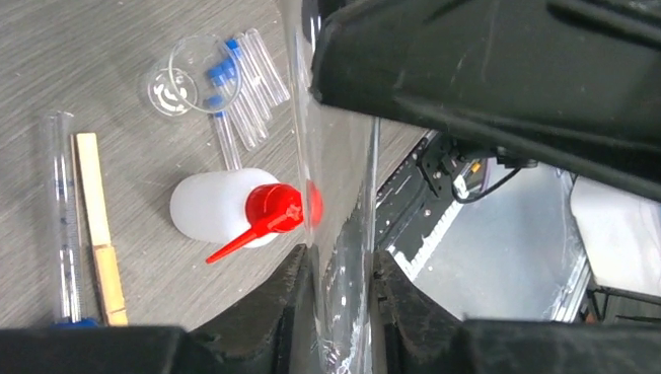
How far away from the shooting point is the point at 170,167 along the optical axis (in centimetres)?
38.2

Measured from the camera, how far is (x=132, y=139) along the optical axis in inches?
14.26

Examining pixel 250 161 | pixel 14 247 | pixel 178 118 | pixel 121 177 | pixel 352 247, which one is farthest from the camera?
pixel 250 161

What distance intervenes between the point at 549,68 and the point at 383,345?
0.06m

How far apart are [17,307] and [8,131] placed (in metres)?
0.12

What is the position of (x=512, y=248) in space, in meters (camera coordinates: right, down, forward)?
(0.320, 0.109, 0.754)

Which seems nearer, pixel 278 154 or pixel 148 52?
pixel 148 52

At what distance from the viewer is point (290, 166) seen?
46.1cm

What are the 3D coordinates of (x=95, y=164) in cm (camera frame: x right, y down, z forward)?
(-17.7, -1.7, 33.6)

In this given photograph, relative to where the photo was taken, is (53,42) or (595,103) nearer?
(595,103)

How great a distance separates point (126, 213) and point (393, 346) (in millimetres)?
330

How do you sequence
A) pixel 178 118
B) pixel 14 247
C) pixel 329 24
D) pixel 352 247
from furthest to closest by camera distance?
1. pixel 178 118
2. pixel 14 247
3. pixel 352 247
4. pixel 329 24

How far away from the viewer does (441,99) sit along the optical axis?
68mm

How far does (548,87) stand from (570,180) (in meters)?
0.98

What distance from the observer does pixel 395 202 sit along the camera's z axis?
0.56 m

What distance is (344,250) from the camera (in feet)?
0.41

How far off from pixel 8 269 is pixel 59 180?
69 mm

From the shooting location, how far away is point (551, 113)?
7.2 centimetres

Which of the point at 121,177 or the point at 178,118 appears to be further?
the point at 178,118

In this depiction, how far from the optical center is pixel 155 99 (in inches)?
14.73

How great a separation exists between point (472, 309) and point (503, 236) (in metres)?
0.15

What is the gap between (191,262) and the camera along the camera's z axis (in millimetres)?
390

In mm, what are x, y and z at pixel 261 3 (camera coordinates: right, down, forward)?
(-69, -183, 443)
